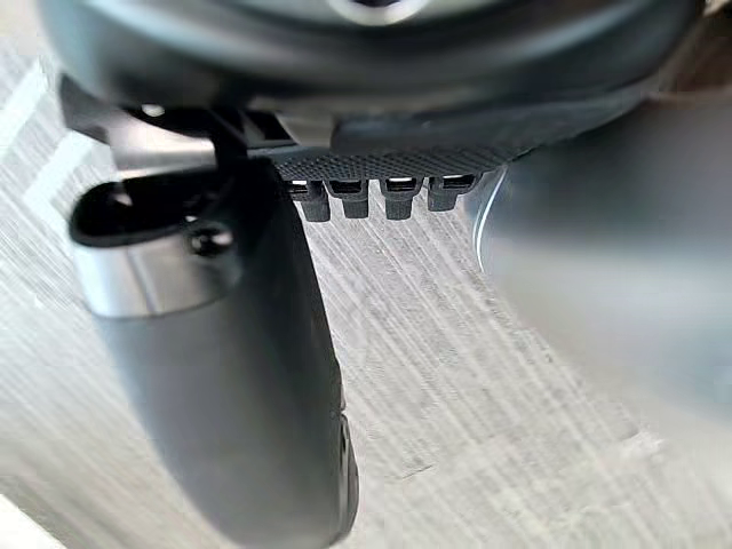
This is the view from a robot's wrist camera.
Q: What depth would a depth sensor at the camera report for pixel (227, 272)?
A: 4.6 cm
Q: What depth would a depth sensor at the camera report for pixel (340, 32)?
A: 4.2 cm
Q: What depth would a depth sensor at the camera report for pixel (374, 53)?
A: 4.4 cm
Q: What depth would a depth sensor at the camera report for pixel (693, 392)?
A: 8.1 cm
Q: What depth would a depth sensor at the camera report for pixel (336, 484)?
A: 7.2 cm
